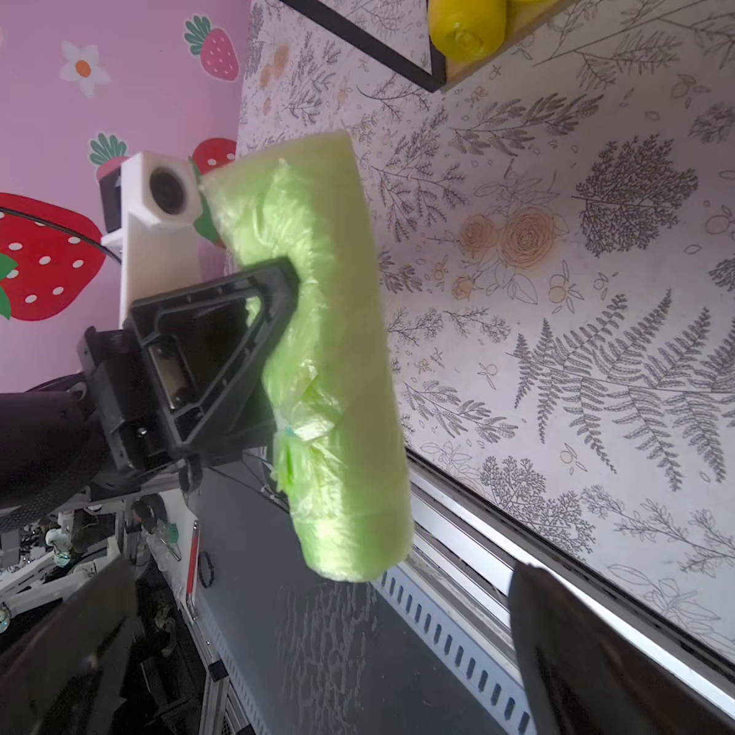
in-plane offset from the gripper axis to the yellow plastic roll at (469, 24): 99 mm right; 152 mm up
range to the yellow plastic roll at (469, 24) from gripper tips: 331 mm
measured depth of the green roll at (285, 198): 141 mm
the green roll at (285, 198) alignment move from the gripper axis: 12 mm left; 71 mm up
